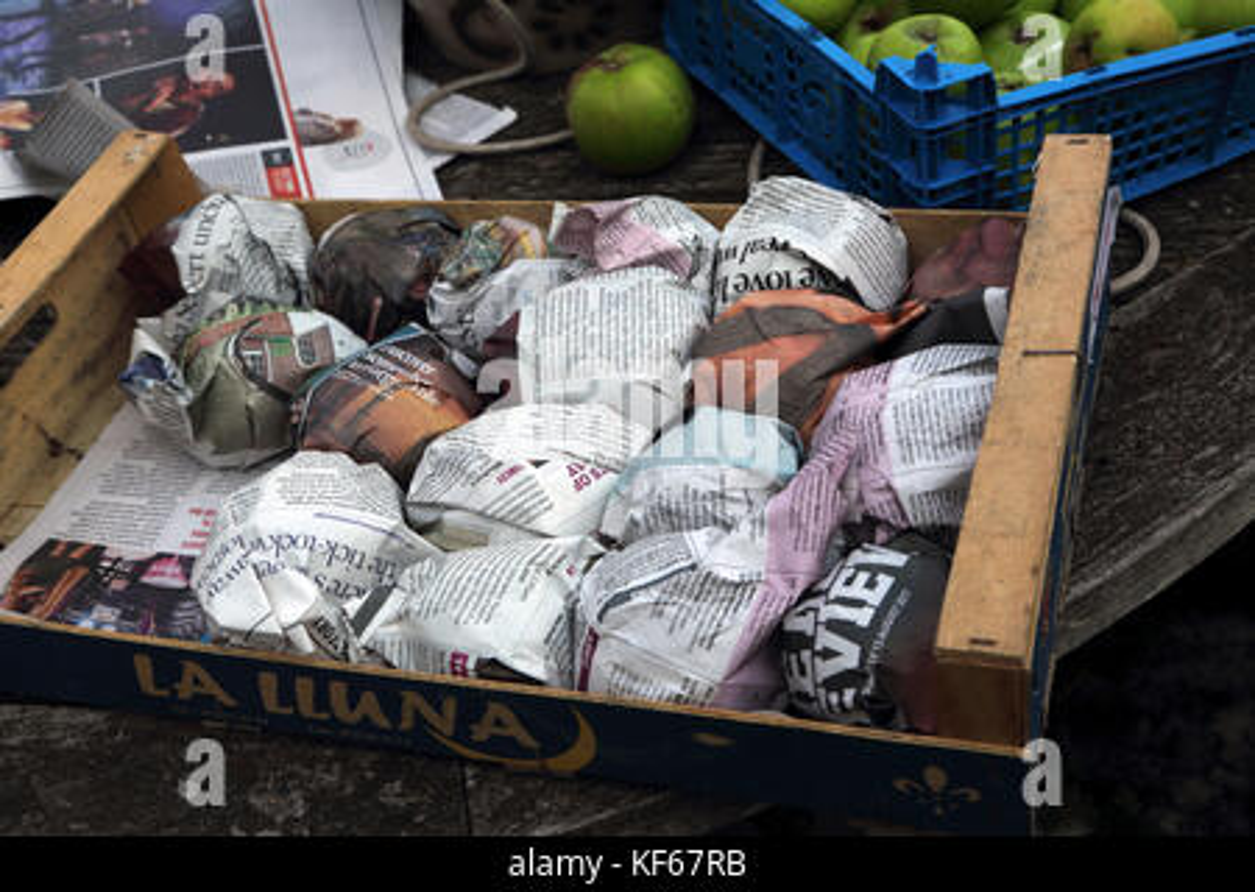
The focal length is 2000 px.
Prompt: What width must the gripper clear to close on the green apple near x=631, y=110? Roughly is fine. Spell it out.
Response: eight centimetres

